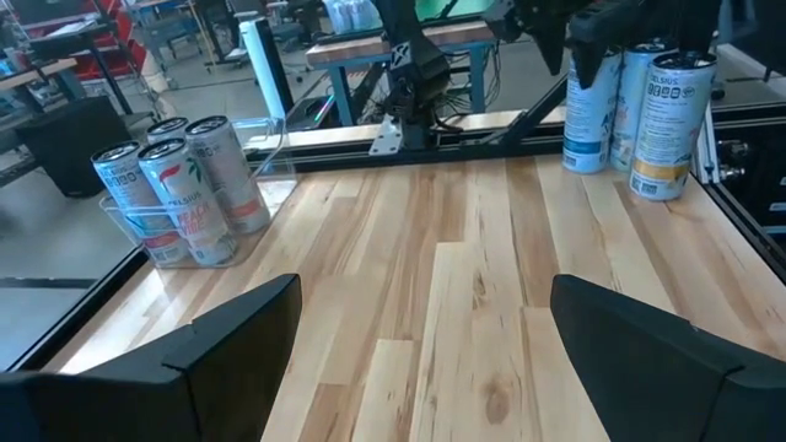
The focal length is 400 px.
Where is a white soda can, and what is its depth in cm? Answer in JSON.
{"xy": [591, 102], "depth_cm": 49.1}
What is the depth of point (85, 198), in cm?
314.1
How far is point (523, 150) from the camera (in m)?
0.615
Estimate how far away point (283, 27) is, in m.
3.827
